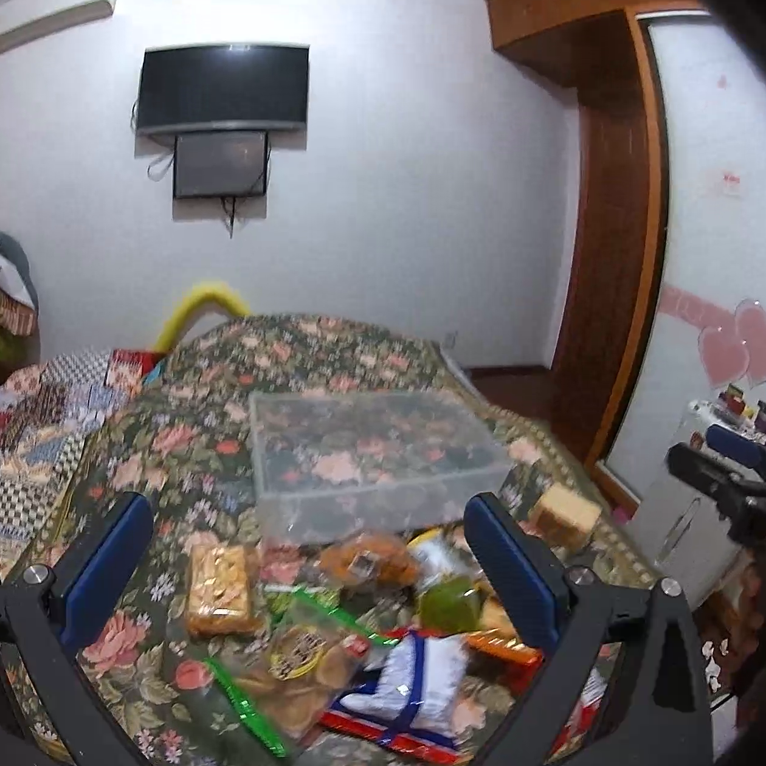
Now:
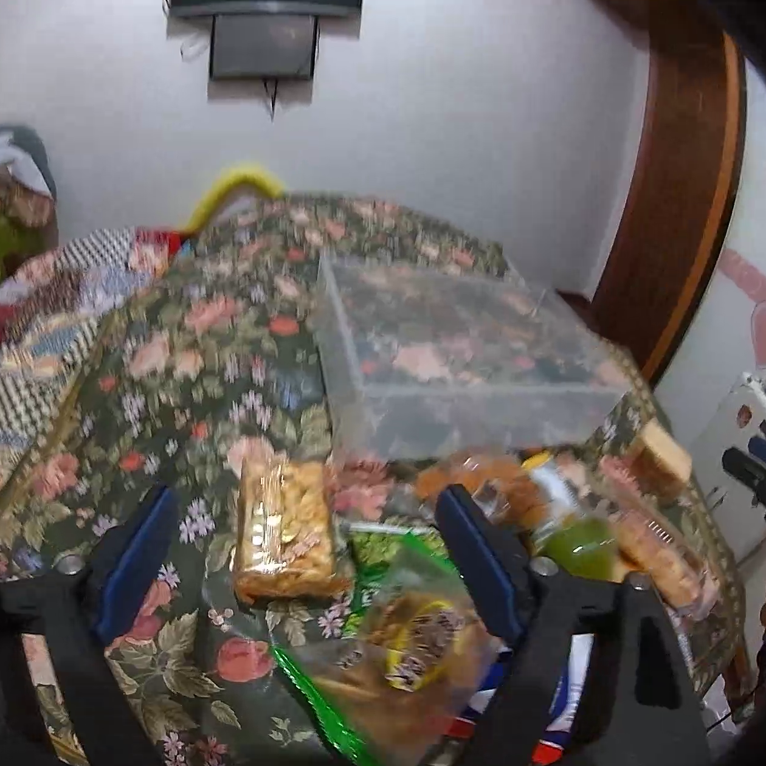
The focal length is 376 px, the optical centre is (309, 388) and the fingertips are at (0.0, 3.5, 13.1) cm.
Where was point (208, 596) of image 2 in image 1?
[169, 633]
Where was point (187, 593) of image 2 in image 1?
[156, 632]
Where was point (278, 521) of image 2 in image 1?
[212, 582]
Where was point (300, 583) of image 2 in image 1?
[226, 621]
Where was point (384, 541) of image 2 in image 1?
[288, 597]
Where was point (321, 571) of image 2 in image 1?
[240, 613]
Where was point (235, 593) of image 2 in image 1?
[188, 630]
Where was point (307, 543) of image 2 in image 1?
[231, 595]
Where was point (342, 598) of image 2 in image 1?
[262, 636]
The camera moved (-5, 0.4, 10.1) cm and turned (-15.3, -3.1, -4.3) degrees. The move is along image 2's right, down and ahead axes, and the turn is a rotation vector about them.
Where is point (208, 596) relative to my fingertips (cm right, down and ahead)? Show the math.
Same point in image 1: (169, 633)
Lens distortion: too large to triangulate
Estimated depth ≈ 16.8 cm
Right of the camera ≈ -5.2 cm
Down from the camera ≈ 10.8 cm
Offset = (right, down, depth) - fingertips = (-5.2, 10.8, 16.8) - (0.0, 3.5, 13.1) = (-5.2, 7.3, 3.7) cm
Between the fingers? no
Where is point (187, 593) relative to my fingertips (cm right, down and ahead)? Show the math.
Same point in image 1: (156, 632)
Lens distortion: too large to triangulate
Estimated depth ≈ 16.9 cm
Right of the camera ≈ -6.4 cm
Down from the camera ≈ 10.8 cm
Offset = (right, down, depth) - fingertips = (-6.4, 10.8, 16.9) - (0.0, 3.5, 13.1) = (-6.4, 7.3, 3.8) cm
Between the fingers? no
